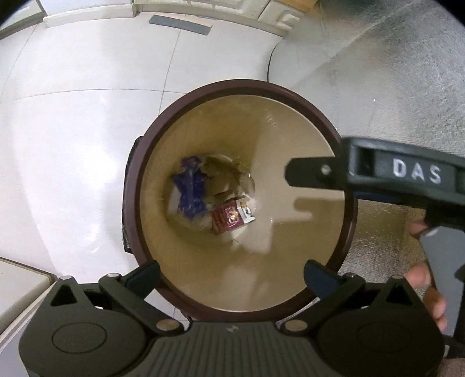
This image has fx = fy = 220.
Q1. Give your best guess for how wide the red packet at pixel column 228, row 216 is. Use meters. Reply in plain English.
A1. In reality, the red packet at pixel column 228, row 216 is 0.057 meters wide.

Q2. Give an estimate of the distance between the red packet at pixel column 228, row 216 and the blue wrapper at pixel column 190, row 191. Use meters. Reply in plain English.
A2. In the real scene, the red packet at pixel column 228, row 216 and the blue wrapper at pixel column 190, row 191 are separated by 0.095 meters, point to point.

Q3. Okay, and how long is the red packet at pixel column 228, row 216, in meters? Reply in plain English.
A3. The longest visible dimension of the red packet at pixel column 228, row 216 is 0.083 meters.

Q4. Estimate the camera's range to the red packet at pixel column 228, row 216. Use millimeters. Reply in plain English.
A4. Measured from the camera, the red packet at pixel column 228, row 216 is 428 millimeters away.

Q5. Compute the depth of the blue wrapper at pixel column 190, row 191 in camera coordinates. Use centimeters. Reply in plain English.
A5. From where the picture was taken, the blue wrapper at pixel column 190, row 191 is about 37.6 centimeters away.

